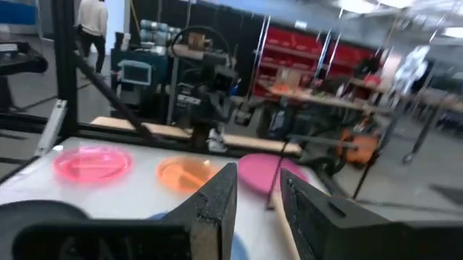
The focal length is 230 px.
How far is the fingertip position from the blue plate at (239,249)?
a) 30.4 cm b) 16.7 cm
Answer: a) 30.4 cm
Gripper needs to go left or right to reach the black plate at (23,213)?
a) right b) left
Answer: b) left
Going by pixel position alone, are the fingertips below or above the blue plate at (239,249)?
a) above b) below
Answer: a) above
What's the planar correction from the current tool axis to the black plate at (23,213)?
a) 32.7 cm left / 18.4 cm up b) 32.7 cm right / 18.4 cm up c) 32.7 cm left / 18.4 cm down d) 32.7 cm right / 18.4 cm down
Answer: c) 32.7 cm left / 18.4 cm down
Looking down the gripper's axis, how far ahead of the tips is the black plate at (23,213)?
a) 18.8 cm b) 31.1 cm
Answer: a) 18.8 cm
